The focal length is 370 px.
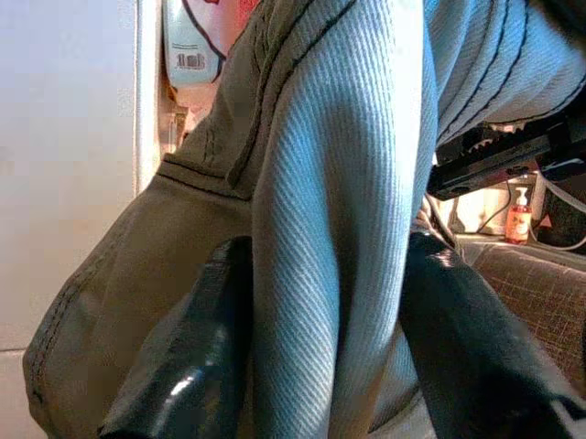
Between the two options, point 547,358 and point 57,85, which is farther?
point 57,85

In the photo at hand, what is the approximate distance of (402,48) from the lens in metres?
0.063

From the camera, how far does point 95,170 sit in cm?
27.0

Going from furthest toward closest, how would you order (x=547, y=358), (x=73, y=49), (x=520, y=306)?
1. (x=520, y=306)
2. (x=73, y=49)
3. (x=547, y=358)

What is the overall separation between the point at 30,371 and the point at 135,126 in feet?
0.604

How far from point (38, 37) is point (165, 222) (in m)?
0.208

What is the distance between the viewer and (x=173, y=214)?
0.131 m

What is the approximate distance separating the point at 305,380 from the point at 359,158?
41 millimetres

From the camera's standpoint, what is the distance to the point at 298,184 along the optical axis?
0.064 m

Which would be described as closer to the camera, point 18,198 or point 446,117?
point 446,117

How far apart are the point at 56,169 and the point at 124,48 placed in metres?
0.100

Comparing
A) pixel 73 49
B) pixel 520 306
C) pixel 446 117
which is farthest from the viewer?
pixel 520 306

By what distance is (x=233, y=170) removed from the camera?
0.109 m

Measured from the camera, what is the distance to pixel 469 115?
3.78 inches

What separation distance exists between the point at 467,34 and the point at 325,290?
0.222 ft

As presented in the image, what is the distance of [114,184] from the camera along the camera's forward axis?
0.908 feet

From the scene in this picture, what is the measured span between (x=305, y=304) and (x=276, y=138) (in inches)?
1.16

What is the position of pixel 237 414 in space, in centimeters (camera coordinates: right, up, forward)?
(-1.1, -3.5, 6.9)

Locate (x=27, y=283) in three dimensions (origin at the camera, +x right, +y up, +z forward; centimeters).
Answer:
(-19.4, -4.2, 26.7)

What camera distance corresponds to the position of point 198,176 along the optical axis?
0.425 ft

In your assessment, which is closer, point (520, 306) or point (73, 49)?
point (73, 49)

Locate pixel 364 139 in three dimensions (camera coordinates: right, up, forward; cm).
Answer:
(1.2, 1.5, 6.3)

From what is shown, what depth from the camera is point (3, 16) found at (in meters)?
0.235
